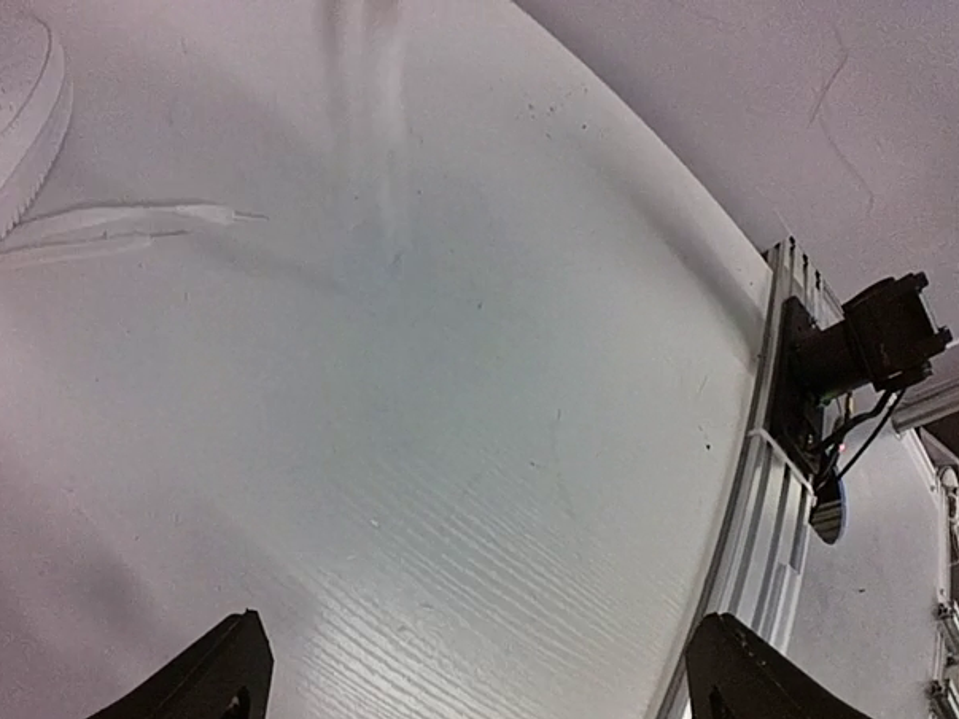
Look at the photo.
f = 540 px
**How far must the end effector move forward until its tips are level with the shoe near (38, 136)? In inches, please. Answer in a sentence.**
Along the gripper's pointing direction, the shoe near (38, 136) lies ahead of the fingertips by 5.1 in.

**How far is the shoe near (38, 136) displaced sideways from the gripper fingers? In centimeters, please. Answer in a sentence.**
The horizontal offset in the image from the tool tip to the shoe near (38, 136) is 19.6 cm left.

